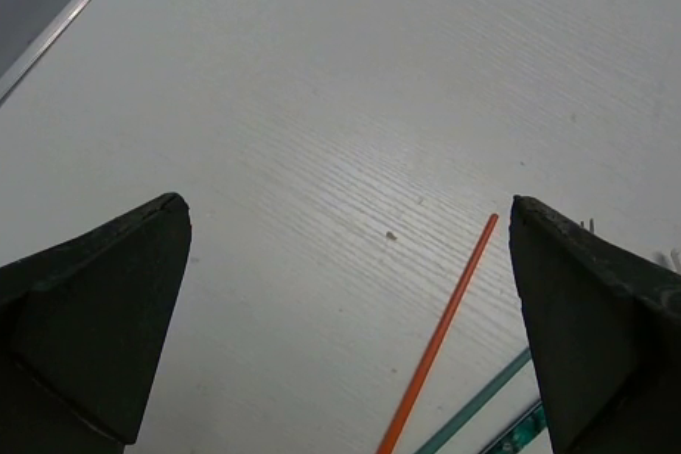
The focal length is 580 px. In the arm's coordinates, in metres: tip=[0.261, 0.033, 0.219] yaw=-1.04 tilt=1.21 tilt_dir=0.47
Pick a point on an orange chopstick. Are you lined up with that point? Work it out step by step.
Orange chopstick: pixel (410, 397)
Where the gripper would land, going straight down: (307, 281)
Error right in the picture ≈ 0.062 m
Error up in the picture ≈ -0.065 m
Picture right, in the arm's axes = (cos(yaw), sin(yaw)) = (cos(-1.04), sin(-1.04)) = (0.506, -0.862)
Picture up, in the arm's axes = (-sin(yaw), cos(yaw)) = (0.862, 0.506)
Move = error right × picture right + error up × picture up = 0.062 × (0.506, -0.862) + (-0.065) × (0.862, 0.506) = (-0.025, -0.086) m
Goal = tip + move = (0.261, 0.033) + (-0.025, -0.086) = (0.236, -0.053) m
Length of the move = √((-0.025)² + (-0.086)²) = 0.090 m
Lined up (within 0.02 m)? 0.090 ≥ 0.02, so no
